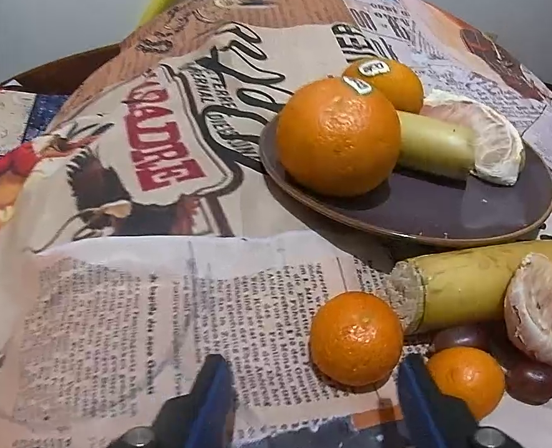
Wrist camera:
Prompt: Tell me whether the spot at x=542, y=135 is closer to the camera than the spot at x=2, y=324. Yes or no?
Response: No

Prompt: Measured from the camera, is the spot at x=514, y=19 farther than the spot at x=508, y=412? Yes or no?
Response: Yes

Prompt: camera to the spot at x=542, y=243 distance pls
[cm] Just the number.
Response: 15.8

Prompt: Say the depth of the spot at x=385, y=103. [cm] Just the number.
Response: 19.0

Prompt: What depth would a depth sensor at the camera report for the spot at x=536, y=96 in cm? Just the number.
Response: 36.6

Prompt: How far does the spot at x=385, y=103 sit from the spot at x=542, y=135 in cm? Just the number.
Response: 20.4

